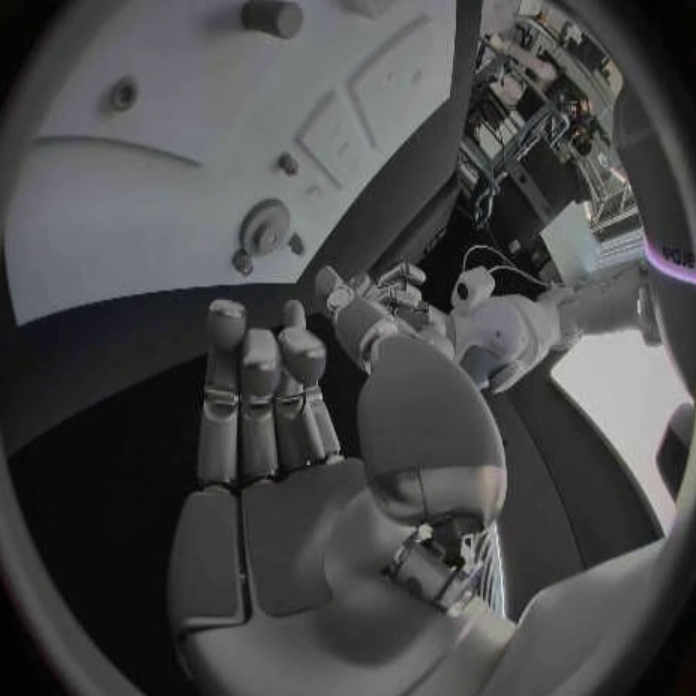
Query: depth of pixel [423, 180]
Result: Pixel [423, 180] sits about 44.7 centimeters away.
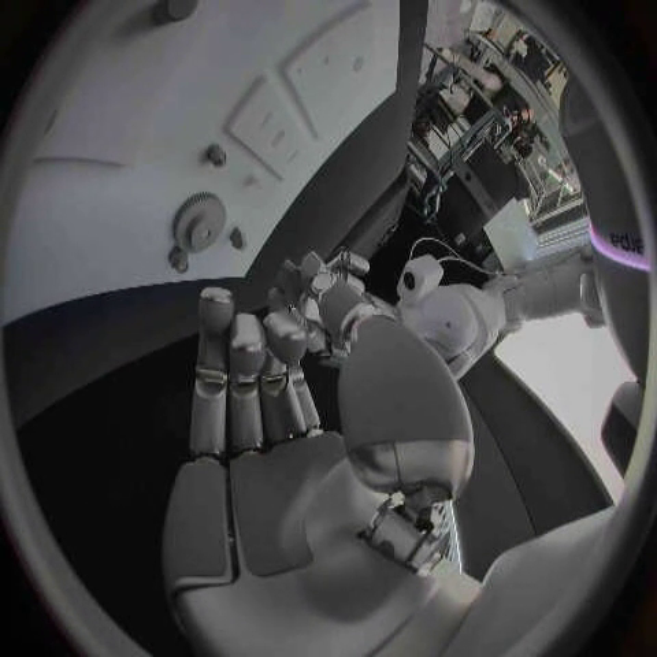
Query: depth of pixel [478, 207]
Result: Pixel [478, 207] sits about 80.0 centimeters away.
